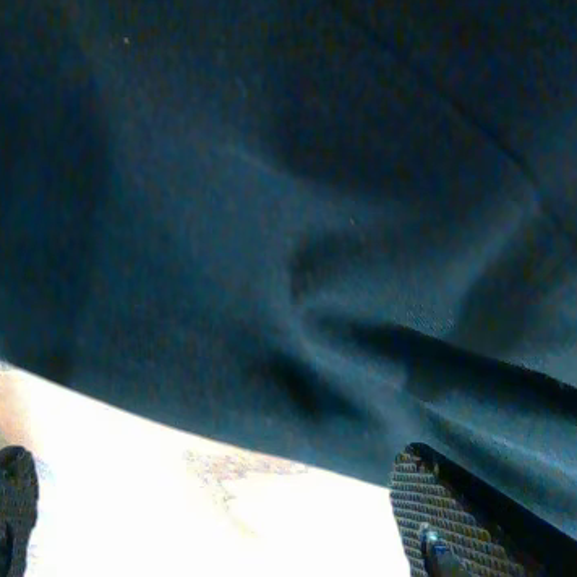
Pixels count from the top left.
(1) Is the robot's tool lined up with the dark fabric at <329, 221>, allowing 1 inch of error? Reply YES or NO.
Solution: NO
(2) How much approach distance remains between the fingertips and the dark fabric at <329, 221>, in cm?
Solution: 3.0 centimeters
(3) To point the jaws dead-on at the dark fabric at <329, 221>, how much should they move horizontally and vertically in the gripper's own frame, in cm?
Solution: right: 2.4 centimeters; up: 3.7 centimeters
